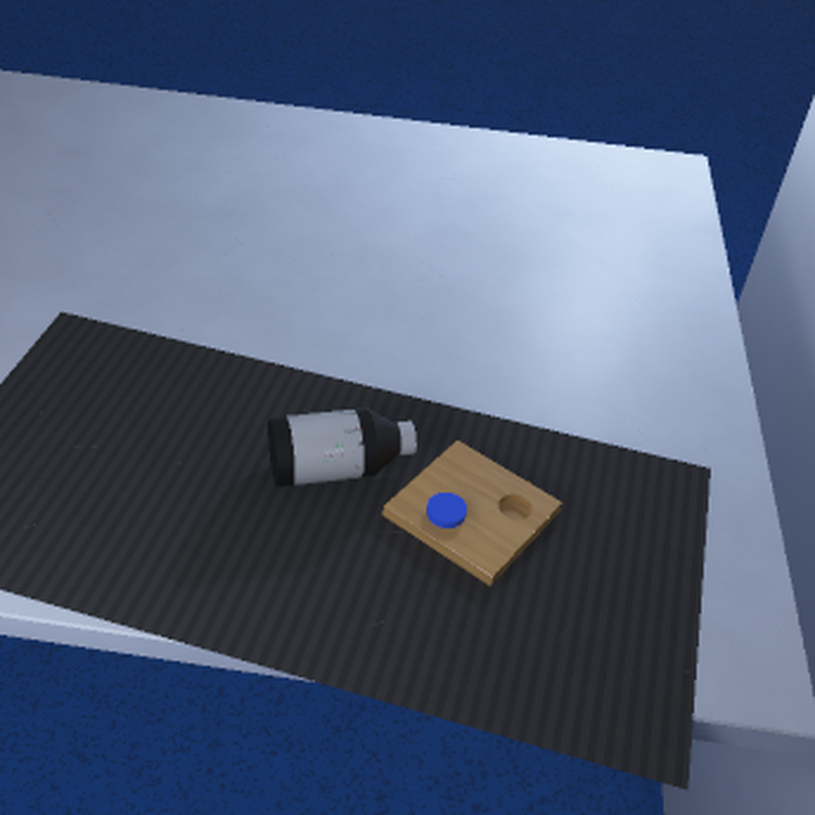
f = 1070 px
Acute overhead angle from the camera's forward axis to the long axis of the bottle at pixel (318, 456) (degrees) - 72 degrees
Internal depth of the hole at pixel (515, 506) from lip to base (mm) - 8mm
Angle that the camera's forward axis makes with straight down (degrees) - 47 degrees
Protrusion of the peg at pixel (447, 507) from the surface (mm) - 8mm
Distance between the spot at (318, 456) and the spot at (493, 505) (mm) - 160mm
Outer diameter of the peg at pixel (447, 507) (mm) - 35mm
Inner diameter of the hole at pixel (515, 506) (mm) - 30mm
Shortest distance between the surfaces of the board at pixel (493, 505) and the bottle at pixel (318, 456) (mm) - 17mm
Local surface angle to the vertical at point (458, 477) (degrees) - 90 degrees
